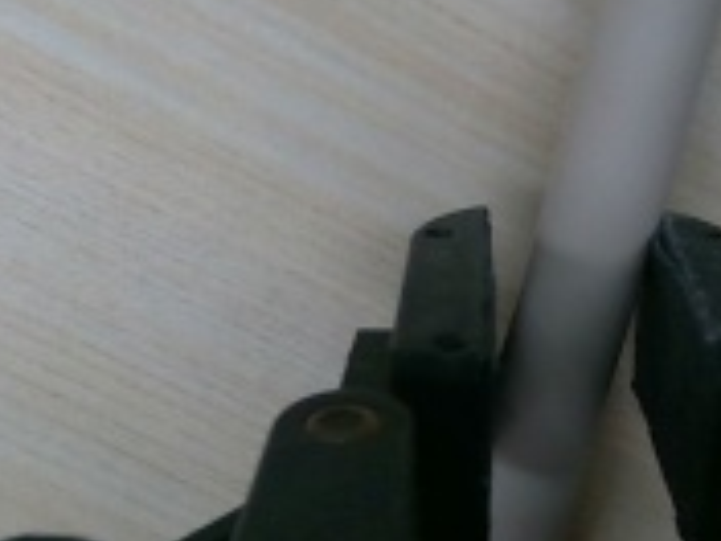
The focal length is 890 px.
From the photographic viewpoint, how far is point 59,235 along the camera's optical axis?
122mm

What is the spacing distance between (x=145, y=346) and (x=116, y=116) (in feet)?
0.098

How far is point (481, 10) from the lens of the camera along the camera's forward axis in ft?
0.354

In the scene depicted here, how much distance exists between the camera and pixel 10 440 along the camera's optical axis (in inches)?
5.04

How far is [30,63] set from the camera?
0.119m

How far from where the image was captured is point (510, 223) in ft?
0.366

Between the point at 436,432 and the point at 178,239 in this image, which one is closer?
the point at 436,432

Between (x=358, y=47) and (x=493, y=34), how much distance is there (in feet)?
0.056

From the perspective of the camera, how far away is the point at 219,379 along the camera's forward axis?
0.399ft

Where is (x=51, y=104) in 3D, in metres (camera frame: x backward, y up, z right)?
(-0.119, 0.021, -0.039)

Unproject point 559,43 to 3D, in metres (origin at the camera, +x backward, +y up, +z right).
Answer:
(-0.107, 0.028, 0.025)

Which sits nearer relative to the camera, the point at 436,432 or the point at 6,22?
the point at 436,432

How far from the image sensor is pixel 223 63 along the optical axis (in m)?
0.115

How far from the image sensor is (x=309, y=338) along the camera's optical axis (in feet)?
0.389

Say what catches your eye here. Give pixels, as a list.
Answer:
- spatula (649, 47)

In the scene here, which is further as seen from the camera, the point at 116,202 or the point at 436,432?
the point at 116,202

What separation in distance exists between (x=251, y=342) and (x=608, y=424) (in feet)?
0.155
